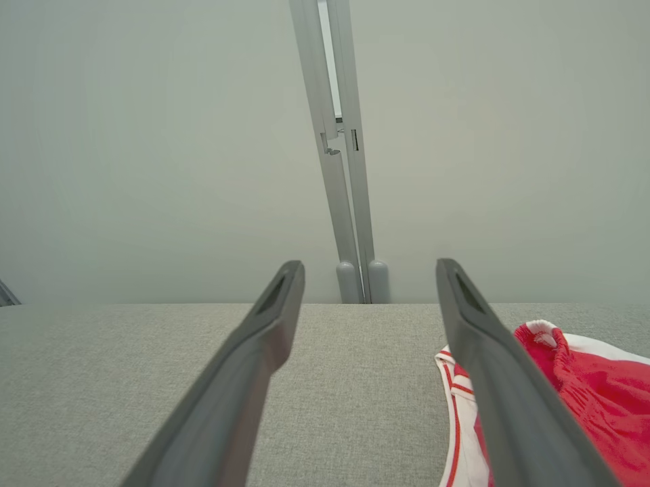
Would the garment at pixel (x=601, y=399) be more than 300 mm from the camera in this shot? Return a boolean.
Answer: False
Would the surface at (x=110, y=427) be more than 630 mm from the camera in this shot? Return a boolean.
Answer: False
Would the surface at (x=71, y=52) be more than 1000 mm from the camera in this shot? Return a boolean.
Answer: False
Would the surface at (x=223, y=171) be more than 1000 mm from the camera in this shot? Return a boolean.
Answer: False
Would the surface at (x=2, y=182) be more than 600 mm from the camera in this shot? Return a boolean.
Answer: True
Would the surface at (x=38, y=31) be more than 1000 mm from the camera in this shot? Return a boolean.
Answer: False
